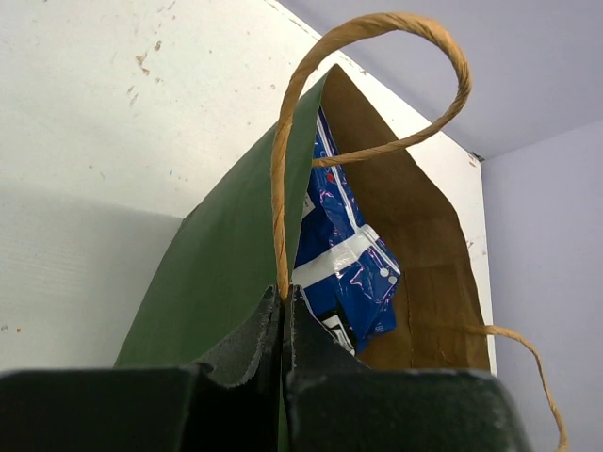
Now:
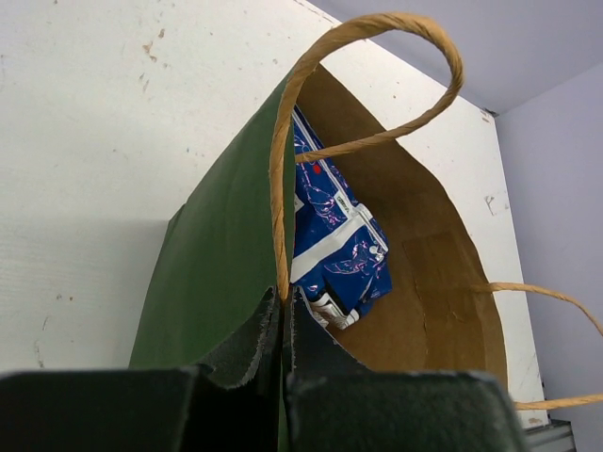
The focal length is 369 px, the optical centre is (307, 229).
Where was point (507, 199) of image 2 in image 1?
[485, 245]
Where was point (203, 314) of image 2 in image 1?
hidden
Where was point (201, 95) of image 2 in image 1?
[191, 115]
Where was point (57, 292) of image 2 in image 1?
[1, 322]
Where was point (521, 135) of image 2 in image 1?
[504, 182]
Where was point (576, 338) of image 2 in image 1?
[539, 391]
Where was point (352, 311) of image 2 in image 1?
hidden
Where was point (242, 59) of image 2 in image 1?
[239, 81]
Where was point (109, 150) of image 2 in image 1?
[84, 165]
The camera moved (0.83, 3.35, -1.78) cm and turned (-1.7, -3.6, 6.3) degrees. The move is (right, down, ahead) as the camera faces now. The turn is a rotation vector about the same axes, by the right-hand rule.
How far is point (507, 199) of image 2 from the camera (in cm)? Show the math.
Same point in image 1: (485, 245)
Lens distortion: small
Corrected for the turn = (485, 245) rotated by (1.7, 3.6, -6.3) degrees = (515, 213)
Parallax in y = 213 - 199 = 14 px
Pixels from centre = 213 - 229 = -16 px
Depth = (focal length * move down - pixels from centre * move ahead) / parallax = (369 * 3.35 - (-16) * (-1.78)) / 14 = (1236.15 - 28.48) / 14 = 1207.67 / 14 = 86.3 cm
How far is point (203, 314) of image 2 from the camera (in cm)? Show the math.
Same point in image 1: hidden, so can't triangulate
Depth ≈ 18.2 cm
